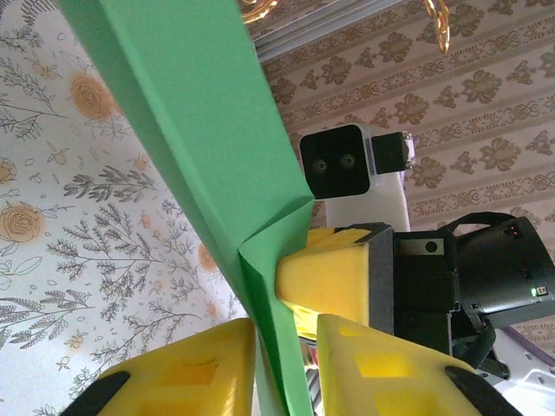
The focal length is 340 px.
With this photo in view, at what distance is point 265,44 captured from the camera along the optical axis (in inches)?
32.08

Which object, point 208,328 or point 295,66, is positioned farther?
point 295,66

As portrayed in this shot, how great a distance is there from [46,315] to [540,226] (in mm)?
769

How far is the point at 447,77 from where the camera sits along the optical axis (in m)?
0.691

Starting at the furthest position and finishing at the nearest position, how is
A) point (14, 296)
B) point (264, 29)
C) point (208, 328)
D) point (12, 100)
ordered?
point (264, 29) → point (208, 328) → point (12, 100) → point (14, 296)

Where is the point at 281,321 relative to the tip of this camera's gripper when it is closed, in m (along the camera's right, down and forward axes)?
(-0.001, 0.007, 0.030)

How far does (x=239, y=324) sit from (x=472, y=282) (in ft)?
0.630

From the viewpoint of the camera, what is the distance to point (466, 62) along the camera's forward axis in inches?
26.67

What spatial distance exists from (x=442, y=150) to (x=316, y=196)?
0.588m

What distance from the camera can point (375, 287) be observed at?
5.35 inches

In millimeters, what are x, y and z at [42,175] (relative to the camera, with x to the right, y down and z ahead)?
(-187, -26, 262)

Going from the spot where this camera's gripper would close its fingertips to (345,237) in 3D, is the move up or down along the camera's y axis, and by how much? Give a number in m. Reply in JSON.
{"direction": "up", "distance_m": 0.021}

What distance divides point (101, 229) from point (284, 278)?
23.8 cm

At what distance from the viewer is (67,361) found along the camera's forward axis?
24.7 cm

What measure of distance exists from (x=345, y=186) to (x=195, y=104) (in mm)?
124

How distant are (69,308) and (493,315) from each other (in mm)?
312

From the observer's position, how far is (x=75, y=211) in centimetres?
28.1

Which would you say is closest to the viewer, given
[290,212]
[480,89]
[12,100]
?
[290,212]

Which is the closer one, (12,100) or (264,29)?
(12,100)

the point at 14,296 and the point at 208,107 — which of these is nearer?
the point at 208,107

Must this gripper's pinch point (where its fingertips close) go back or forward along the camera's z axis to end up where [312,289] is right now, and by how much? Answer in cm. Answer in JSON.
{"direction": "forward", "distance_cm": 3.2}

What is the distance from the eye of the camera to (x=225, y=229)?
0.105 meters

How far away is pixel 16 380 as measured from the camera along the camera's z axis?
0.217 m

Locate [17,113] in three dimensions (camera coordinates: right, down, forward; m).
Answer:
(-0.201, -0.072, 0.256)

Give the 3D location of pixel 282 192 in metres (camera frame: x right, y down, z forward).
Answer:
(0.001, -0.006, 0.133)

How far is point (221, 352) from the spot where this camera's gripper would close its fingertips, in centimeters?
2.7

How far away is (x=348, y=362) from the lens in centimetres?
6.6
